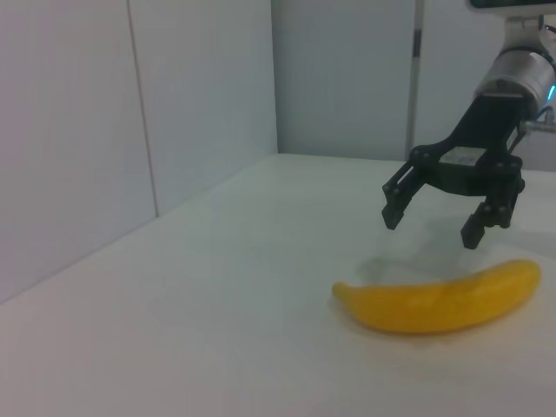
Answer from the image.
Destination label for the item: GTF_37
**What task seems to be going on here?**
Picking up a yellow object

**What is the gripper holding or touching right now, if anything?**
Nothing

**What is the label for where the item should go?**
The item should go to GTF_37.

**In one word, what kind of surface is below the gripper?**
Table

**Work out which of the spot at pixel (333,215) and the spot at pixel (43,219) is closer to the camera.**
the spot at pixel (43,219)

